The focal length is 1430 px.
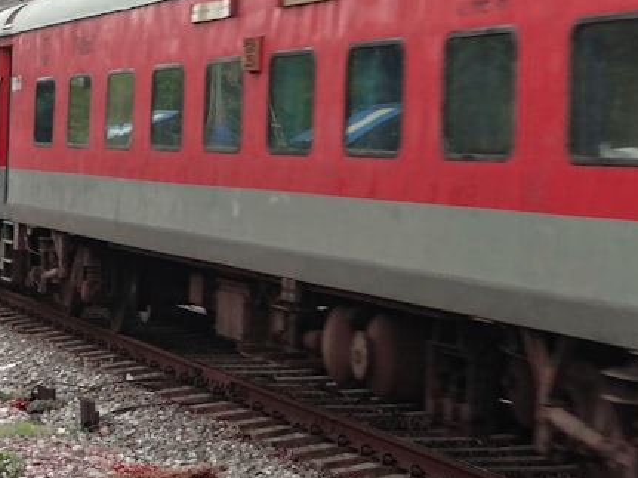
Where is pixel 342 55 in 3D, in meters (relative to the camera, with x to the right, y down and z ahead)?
(0.15, -1.19, 9.17)

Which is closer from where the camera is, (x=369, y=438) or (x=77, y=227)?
(x=369, y=438)

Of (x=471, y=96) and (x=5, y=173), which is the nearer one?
(x=471, y=96)

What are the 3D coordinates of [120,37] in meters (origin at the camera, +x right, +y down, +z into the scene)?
(-1.85, -1.87, 13.22)

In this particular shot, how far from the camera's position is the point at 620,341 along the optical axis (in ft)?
21.4

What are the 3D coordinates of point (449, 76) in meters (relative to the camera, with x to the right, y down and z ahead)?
(0.73, -0.91, 7.95)

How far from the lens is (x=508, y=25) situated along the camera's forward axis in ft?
24.2

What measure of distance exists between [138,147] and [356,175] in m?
4.03

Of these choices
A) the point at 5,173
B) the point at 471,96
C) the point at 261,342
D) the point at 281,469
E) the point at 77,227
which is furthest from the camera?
the point at 5,173

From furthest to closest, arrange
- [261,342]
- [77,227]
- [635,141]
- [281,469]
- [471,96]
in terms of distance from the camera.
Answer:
[77,227]
[261,342]
[281,469]
[471,96]
[635,141]

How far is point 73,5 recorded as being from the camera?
1472cm

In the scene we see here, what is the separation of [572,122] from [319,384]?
5.32 meters

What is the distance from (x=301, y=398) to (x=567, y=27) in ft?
16.2

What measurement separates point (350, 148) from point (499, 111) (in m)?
1.76

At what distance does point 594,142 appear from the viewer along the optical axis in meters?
6.72

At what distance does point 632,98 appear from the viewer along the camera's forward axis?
6.45 meters

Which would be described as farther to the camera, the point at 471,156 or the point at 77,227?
the point at 77,227

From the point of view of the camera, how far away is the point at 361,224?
8.90 meters

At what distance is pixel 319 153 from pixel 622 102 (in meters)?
3.24

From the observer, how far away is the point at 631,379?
659 centimetres

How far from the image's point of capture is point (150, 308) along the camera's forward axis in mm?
14223

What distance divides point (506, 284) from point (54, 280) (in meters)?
9.33

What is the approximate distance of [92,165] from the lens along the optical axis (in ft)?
44.9
